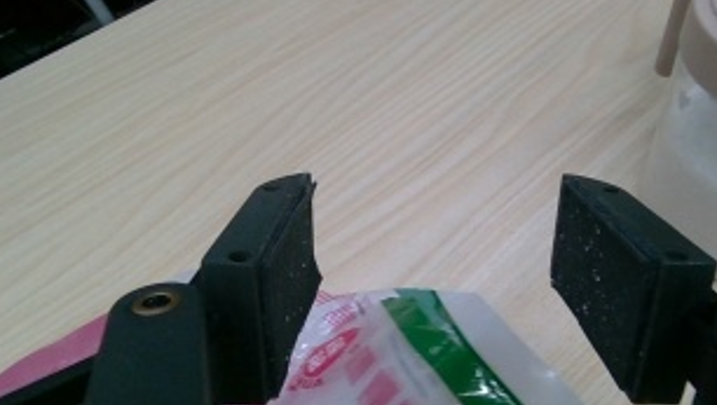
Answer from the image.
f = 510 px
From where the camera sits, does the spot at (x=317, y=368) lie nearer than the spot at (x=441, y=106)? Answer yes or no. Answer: Yes
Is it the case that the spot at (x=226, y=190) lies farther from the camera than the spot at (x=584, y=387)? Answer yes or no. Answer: Yes
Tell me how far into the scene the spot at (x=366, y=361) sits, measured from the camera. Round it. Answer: 16 cm
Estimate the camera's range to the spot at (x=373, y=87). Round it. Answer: 31 cm
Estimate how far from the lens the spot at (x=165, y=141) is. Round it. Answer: 32 cm
